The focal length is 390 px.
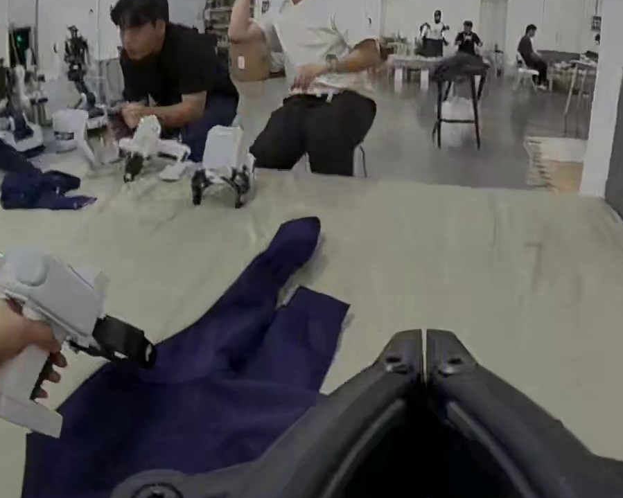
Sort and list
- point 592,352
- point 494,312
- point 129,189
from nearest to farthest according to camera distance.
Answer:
point 592,352 → point 494,312 → point 129,189

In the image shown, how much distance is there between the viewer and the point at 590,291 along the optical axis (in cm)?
56.7

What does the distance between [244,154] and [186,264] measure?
14.77 inches

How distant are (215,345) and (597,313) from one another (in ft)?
1.903

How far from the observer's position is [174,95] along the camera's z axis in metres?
1.573

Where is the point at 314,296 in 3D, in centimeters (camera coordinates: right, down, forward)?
(0.4, 7.3, 62.0)

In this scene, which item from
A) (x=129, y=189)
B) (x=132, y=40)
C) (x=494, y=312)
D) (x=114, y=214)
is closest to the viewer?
(x=494, y=312)

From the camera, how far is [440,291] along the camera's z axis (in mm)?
637

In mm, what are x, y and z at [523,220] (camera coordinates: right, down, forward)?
(485, -53, 817)

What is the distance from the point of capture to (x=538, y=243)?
727mm

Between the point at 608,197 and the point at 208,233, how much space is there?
1019mm

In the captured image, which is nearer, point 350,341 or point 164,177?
point 350,341

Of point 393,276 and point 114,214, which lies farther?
point 114,214

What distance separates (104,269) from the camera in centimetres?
75.6

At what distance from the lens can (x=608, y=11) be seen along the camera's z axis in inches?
35.46

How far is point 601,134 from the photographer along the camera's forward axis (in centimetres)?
105.4

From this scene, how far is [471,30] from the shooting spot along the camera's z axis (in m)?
6.680

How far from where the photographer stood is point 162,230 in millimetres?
893

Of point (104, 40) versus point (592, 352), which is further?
point (104, 40)

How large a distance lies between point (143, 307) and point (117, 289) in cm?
8.7

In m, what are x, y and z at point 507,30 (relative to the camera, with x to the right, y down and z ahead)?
(3.856, -4.421, 6.412)

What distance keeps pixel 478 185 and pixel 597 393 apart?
2.132 metres

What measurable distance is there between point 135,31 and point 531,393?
5.308ft
